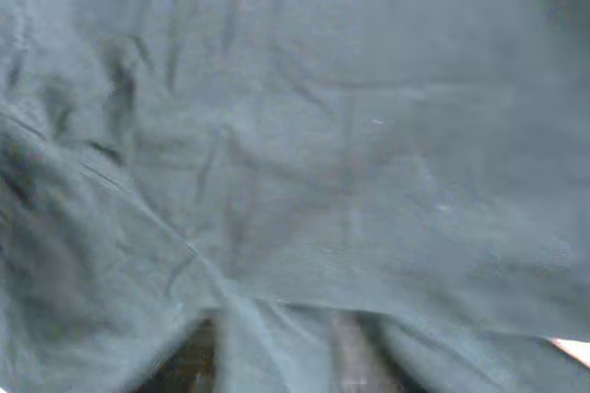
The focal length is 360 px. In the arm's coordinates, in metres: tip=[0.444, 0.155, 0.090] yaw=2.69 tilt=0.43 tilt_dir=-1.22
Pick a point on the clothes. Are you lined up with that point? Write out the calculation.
Clothes: at (322, 164)
Spot straight below the gripper: (346, 237)
Offset right in the image ~ -0.014 m
Offset up in the image ~ 0.038 m
Image right, in the arm's axes = (cos(yaw), sin(yaw)) = (cos(2.69), sin(2.69)) = (-0.900, 0.436)
Image up, in the arm's axes = (-sin(yaw), cos(yaw)) = (-0.436, -0.900)
Move = offset right * image right + offset up * image up = -0.014 * (-0.900, 0.436) + 0.038 * (-0.436, -0.900) = (-0.004, -0.040) m
New position = tip + move = (0.444, 0.155) + (-0.004, -0.040) = (0.440, 0.115) m
Length of the move = sqrt((-0.004)**2 + (-0.040)**2) = 0.040 m
Lined up (within 0.02 m)? 0.040 >= 0.02, so no
